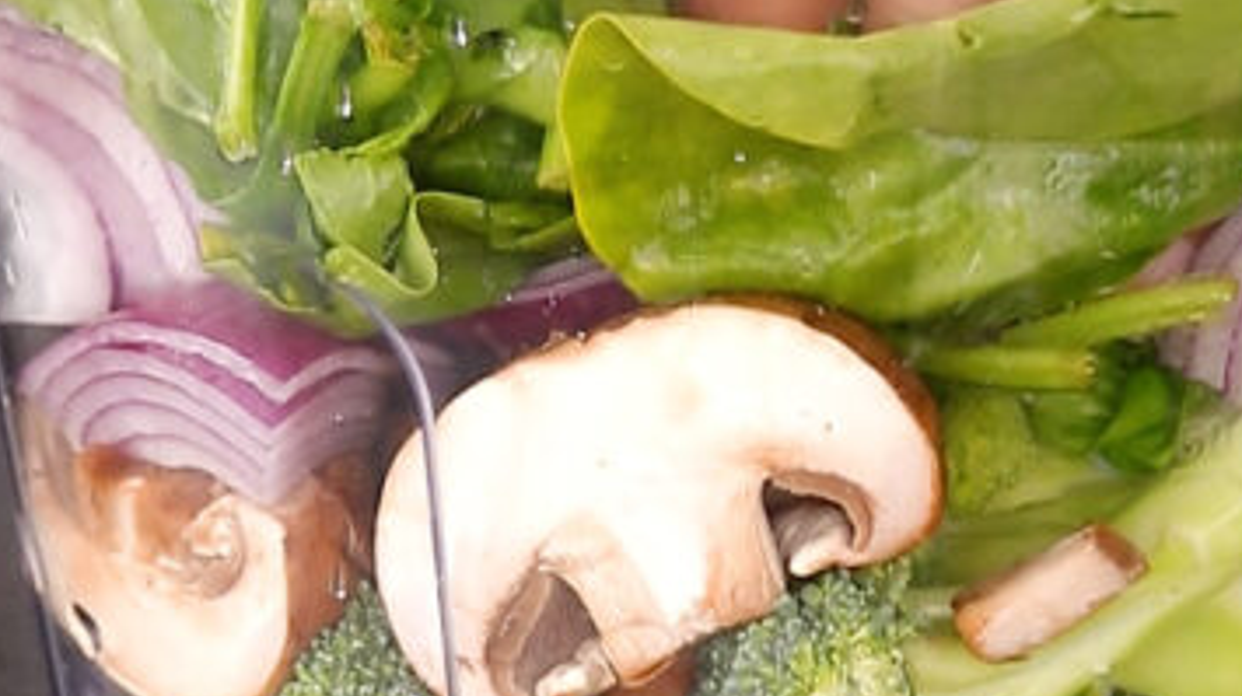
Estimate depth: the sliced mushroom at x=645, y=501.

0.535 metres

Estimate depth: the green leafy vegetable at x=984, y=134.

0.531 metres

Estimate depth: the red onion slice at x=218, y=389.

0.560 metres

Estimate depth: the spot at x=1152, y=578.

0.541 metres

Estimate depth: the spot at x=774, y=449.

0.532 metres

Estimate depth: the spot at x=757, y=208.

0.532 metres

